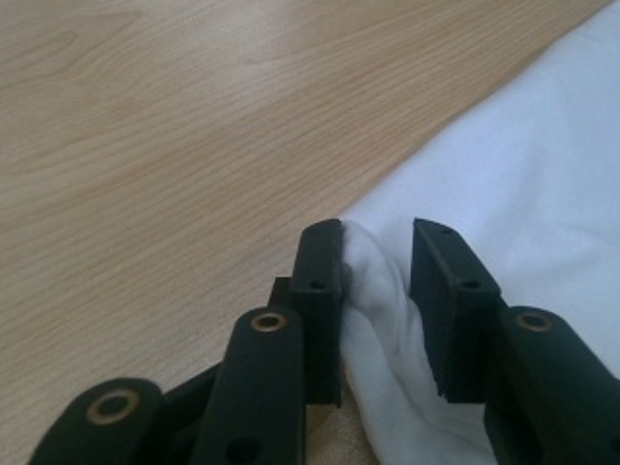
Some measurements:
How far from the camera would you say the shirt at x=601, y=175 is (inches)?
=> 4.7 in
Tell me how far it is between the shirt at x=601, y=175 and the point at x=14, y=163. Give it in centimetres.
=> 17.6 cm
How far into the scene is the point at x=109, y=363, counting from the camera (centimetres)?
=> 10.3 cm
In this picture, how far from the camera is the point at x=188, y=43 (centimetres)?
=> 16.2 cm
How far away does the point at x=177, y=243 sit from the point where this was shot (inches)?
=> 4.7 in
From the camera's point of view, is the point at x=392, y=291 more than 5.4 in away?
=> nope
